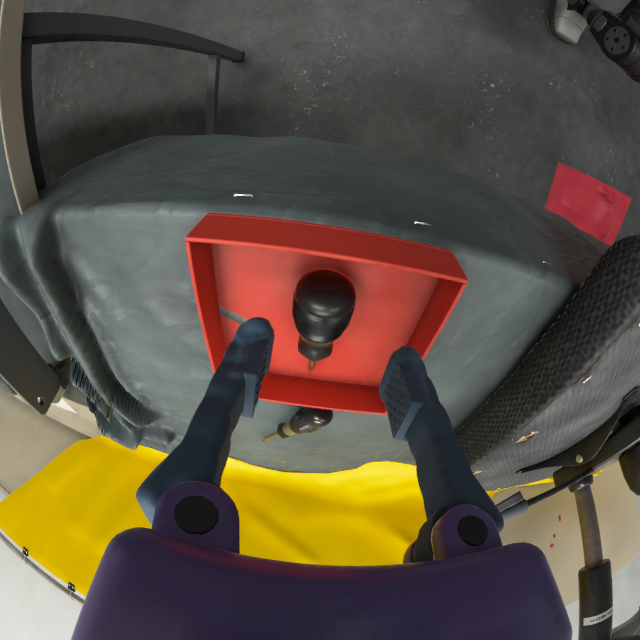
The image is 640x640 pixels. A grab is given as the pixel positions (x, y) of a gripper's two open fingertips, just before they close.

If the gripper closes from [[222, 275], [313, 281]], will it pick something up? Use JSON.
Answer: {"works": false, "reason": "finger_hits_object"}

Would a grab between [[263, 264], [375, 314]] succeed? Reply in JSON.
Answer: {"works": true}

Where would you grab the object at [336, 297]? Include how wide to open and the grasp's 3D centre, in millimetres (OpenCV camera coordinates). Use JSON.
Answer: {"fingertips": [[278, 286], [369, 299]], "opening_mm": 54, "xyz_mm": [3, -16, 164]}

